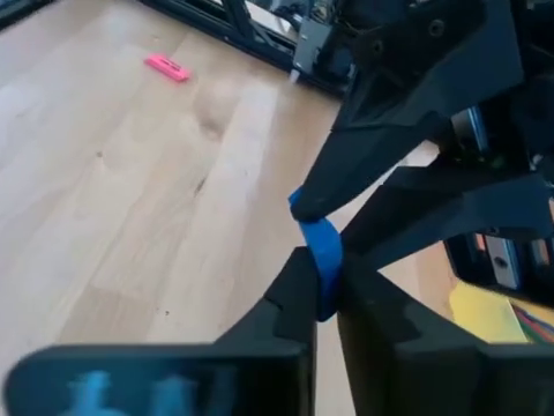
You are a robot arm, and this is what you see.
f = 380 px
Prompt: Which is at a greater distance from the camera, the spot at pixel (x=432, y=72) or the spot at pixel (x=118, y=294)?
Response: the spot at pixel (x=118, y=294)

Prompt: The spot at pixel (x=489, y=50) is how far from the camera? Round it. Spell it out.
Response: eleven centimetres

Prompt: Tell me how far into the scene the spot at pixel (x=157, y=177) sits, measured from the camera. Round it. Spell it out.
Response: thirty-three centimetres

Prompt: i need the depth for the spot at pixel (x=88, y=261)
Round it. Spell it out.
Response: twenty-six centimetres

